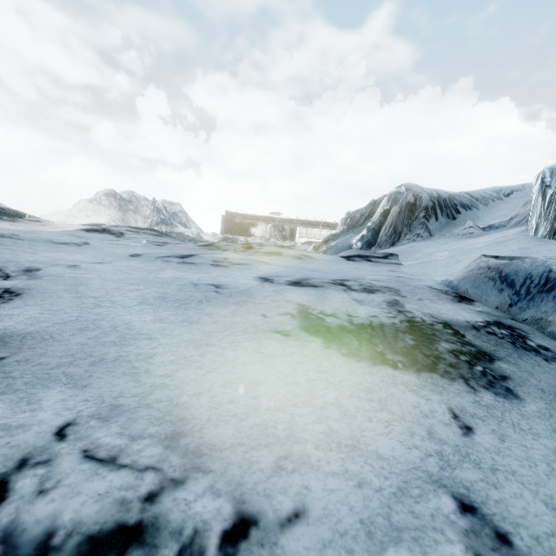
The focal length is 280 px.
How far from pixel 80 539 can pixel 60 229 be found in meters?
15.2

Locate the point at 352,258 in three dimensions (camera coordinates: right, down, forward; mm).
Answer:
(2051, -540, 7676)

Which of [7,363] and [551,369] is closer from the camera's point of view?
[7,363]

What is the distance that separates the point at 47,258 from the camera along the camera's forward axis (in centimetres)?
343

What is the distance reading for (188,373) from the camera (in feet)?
3.63

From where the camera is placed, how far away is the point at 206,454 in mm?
733

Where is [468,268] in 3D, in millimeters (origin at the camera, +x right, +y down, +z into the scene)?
(2371, -124, 3457)

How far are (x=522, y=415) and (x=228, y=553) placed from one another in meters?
1.31

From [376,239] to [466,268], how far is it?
32.9 feet

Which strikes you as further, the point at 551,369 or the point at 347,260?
the point at 347,260

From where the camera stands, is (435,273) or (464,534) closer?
(464,534)

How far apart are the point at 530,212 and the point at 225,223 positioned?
47.4 m

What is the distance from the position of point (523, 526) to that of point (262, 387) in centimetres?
79

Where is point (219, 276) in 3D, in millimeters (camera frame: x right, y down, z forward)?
(-676, -15, 3203)

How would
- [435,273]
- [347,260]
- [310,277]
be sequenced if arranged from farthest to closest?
1. [347,260]
2. [435,273]
3. [310,277]

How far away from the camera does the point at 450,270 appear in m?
4.93

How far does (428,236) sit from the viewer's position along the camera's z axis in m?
9.86

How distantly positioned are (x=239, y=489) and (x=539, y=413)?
1377 mm

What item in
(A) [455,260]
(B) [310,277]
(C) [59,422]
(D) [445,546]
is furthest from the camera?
(A) [455,260]

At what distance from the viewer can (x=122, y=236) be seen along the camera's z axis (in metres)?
12.1

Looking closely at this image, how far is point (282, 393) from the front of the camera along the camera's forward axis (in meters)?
1.05

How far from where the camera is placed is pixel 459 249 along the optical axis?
22.4ft

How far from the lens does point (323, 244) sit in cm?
1594
